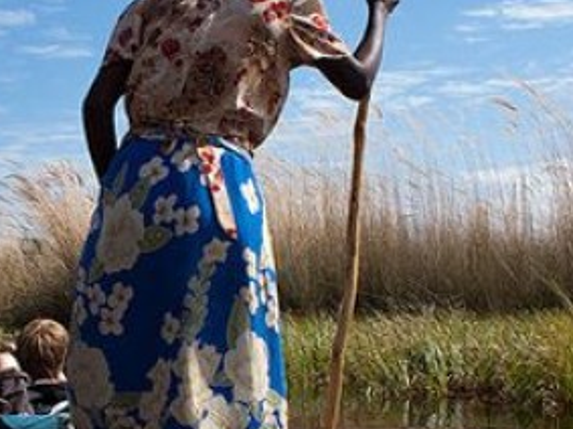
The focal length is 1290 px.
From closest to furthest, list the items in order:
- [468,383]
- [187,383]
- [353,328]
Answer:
[187,383] → [468,383] → [353,328]

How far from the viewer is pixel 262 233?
3.16m

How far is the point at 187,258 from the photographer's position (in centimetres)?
304

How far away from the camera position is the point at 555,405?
279 inches

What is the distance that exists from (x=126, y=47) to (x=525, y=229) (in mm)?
8164

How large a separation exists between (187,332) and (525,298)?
8.22 m

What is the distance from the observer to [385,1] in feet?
11.4

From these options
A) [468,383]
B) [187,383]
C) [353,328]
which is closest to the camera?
[187,383]

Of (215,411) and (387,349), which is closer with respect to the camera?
(215,411)

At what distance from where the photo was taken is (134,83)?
320cm

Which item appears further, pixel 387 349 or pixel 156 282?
pixel 387 349

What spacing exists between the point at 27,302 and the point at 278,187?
10.0 feet

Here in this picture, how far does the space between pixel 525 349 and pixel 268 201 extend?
562cm

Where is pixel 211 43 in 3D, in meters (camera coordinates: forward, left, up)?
(3.10, 0.18, 0.41)

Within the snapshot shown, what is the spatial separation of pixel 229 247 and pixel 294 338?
20.7 feet

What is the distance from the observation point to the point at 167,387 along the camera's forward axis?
305 cm

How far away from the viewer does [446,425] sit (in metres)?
6.79

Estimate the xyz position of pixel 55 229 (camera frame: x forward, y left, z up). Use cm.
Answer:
(1349, 242, -16)

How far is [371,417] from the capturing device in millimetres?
7171

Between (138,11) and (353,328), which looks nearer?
(138,11)

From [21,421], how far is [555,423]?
362cm

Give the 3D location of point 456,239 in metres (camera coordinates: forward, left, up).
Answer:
(11.49, -1.50, -0.22)

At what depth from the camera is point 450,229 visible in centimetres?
1155
